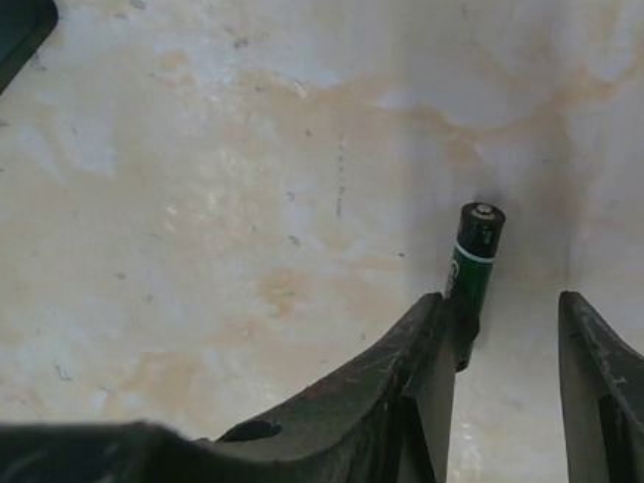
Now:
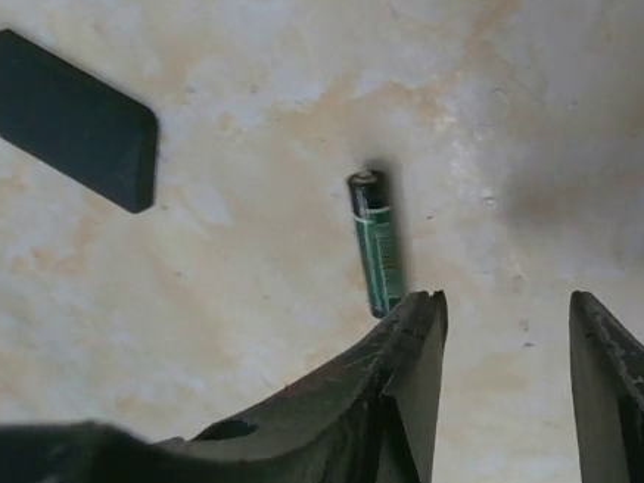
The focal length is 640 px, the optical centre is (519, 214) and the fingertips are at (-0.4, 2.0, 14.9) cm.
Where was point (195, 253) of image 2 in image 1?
[27, 195]
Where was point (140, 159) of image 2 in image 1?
[7, 57]
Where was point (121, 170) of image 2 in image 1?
out of view
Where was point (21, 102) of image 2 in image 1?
out of view
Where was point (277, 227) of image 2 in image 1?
[185, 203]
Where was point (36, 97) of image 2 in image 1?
out of view
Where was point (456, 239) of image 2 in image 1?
[421, 282]
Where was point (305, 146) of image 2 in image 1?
[279, 130]
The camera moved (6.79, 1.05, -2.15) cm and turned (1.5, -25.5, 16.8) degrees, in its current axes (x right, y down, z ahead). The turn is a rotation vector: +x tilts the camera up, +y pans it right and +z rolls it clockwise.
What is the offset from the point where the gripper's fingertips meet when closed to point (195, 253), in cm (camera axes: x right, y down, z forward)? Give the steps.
Same point in image 1: (27, 195)
Lens distortion: small
With the camera's turn undone = (27, 195) rotated by (-1.5, 25.5, -16.8) degrees = (393, 293)
Parallax in x = 393 - 195 = 198 px
Pixels from centre = 393 - 519 = -126 px
Depth = (focal length * move right - pixels from centre * move ahead) / parallax = (640 * 6.79 - (-126) * (-2.15)) / 198 = (4345.6 - 270.9) / 198 = 4074.7 / 198 = 20.6 cm
Right of the camera = (x - centre x) * depth / focal length = (195 - 519) * 20.6 / 640 = -10.4 cm
Down from the camera = (y - centre y) * depth / focal length = (253 - 214) * 20.6 / 640 = 1.3 cm
From the fingertips = (right, down, depth) - fingertips = (-10.4, 1.3, 20.6) - (-0.4, 2.0, 14.9) = (-10.0, -0.7, 5.7) cm
Between the fingers? no
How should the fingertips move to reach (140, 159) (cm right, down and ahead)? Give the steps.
Same point in image 1: (7, 57)
Lens distortion: small
With the camera's turn undone = (7, 57) rotated by (-1.5, 25.5, -16.8) degrees = (352, 191)
Parallax in x = 352 - 140 = 212 px
Pixels from centre = 352 - 519 = -167 px
Depth = (focal length * move right - pixels from centre * move ahead) / parallax = (640 * 6.79 - (-167) * (-2.15)) / 212 = (4345.6 - 359.05) / 212 = 3986.55 / 212 = 18.8 cm
Right of the camera = (x - centre x) * depth / focal length = (140 - 519) * 18.8 / 640 = -11.1 cm
Down from the camera = (y - centre y) * depth / focal length = (159 - 214) * 18.8 / 640 = -1.6 cm
From the fingertips = (right, down, depth) - fingertips = (-11.1, -1.6, 18.8) - (-0.4, 2.0, 14.9) = (-10.7, -3.6, 3.9) cm
Between the fingers? no
